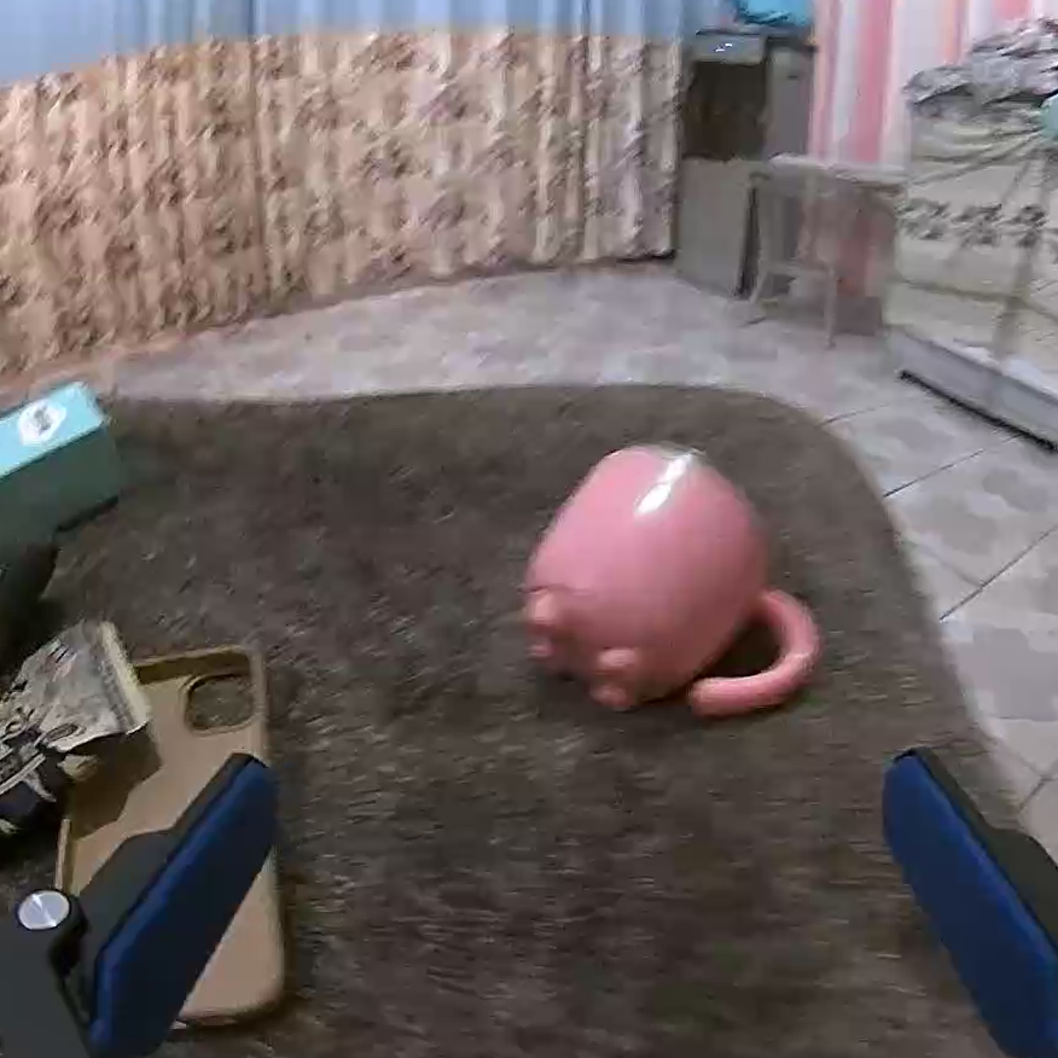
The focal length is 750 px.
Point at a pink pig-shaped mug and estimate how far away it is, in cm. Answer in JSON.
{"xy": [649, 569], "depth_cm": 23.9}
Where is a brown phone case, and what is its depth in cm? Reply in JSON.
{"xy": [139, 792], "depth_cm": 21.0}
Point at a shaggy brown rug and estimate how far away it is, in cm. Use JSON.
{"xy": [622, 1022], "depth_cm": 16.3}
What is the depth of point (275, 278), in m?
2.197
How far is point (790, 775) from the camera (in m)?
0.227
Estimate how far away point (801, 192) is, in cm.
227.7
